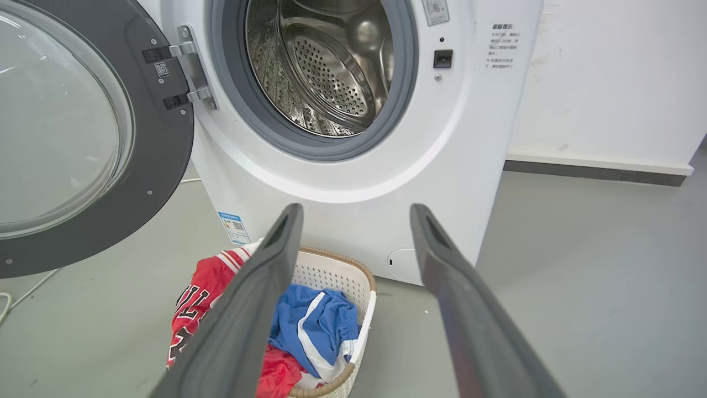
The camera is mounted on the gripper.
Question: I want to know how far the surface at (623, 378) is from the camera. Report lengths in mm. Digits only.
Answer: 441

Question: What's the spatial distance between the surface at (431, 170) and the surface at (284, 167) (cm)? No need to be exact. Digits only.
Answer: 29

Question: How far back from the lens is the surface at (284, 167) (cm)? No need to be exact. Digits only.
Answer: 55

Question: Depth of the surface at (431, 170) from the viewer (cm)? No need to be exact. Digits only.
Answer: 42

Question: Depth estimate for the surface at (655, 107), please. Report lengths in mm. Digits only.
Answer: 732

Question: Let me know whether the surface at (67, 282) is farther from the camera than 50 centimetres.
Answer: Yes.

